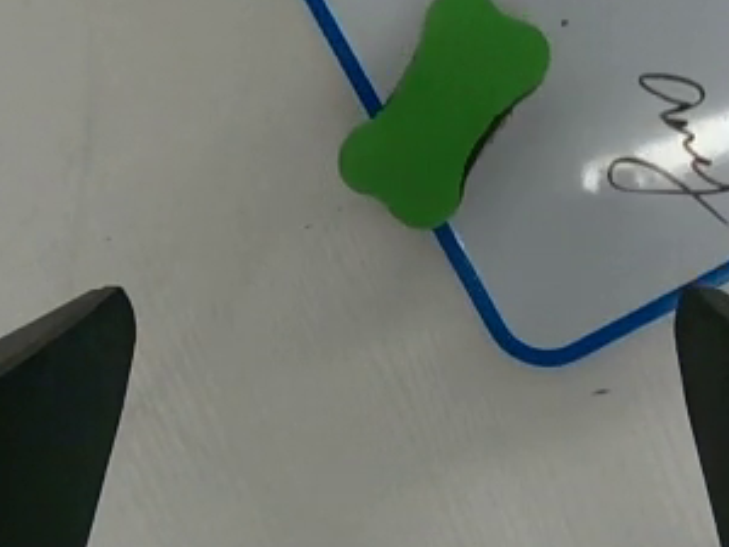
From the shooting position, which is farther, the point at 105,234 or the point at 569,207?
the point at 105,234

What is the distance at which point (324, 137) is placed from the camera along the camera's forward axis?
32.1 centimetres

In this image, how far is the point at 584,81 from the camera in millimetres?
303

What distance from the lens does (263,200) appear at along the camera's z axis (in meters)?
0.327

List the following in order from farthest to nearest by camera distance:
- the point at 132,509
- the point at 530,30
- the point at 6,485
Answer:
the point at 132,509 → the point at 530,30 → the point at 6,485

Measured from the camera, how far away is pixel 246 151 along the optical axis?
32.6 centimetres

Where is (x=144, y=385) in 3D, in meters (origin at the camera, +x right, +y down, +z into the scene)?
(-0.077, 0.039, 0.342)

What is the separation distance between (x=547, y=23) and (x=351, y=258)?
10.2cm

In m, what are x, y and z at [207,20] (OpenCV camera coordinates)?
(-0.054, -0.087, 0.324)

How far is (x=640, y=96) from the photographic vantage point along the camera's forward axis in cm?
30.1

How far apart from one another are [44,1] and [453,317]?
181 millimetres

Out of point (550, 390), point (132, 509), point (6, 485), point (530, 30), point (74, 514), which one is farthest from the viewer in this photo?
point (132, 509)

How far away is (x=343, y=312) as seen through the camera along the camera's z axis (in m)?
0.327

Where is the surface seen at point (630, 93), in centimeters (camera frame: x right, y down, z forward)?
(8.7, -5.9, 30.1)

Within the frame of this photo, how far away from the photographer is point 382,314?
32.4cm

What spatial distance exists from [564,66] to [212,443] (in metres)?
0.177

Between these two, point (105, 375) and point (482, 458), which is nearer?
point (105, 375)

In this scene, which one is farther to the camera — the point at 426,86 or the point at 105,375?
the point at 426,86

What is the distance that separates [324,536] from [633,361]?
12.2cm

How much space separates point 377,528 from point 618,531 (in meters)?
0.081

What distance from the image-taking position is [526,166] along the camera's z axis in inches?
12.19

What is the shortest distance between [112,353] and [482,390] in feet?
0.633

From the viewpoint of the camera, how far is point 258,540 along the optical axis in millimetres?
341
